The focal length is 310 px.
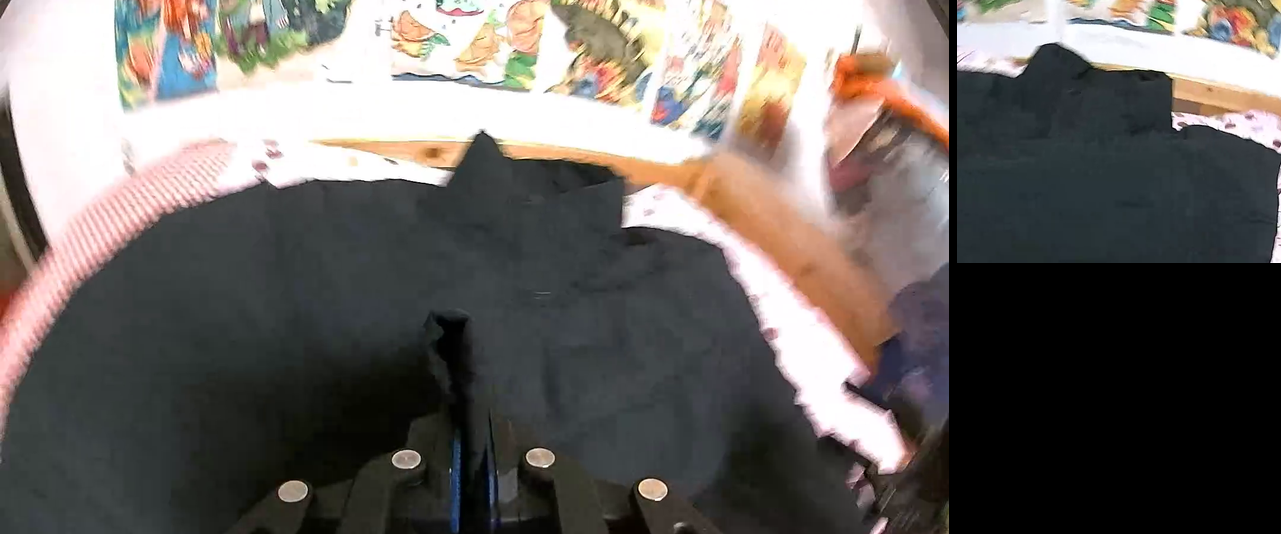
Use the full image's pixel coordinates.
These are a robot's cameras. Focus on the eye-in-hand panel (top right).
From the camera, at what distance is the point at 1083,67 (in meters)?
0.499

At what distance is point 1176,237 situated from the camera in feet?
0.858

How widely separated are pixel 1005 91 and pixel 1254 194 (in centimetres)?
38.0

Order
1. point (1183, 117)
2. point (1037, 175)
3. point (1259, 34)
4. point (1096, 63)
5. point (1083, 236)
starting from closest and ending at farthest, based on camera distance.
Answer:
1. point (1083, 236)
2. point (1037, 175)
3. point (1183, 117)
4. point (1259, 34)
5. point (1096, 63)

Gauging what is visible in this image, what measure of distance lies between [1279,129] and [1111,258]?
396 mm

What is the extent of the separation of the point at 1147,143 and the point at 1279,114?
1.414 ft

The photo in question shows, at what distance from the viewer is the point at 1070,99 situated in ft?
1.489

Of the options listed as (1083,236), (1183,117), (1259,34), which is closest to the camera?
(1083,236)

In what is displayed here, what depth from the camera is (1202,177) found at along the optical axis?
1.096 ft

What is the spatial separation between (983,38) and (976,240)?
723 mm

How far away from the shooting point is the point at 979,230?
243 millimetres

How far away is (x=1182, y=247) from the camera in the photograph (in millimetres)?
252

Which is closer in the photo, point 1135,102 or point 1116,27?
point 1135,102

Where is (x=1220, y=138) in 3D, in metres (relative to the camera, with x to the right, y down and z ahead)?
(0.139, 0.006, 0.405)

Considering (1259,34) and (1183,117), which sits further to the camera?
(1259,34)

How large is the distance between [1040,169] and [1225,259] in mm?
209

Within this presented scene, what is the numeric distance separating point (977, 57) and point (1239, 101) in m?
0.561

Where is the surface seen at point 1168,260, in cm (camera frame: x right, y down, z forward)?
(4.4, 10.8, 24.1)

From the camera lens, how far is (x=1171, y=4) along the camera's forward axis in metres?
0.665

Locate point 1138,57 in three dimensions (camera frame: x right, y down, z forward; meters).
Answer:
(0.049, -0.185, 0.743)

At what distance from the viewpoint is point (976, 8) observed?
0.754 m

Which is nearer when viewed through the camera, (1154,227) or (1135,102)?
(1154,227)

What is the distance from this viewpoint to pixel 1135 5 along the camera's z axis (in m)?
0.684
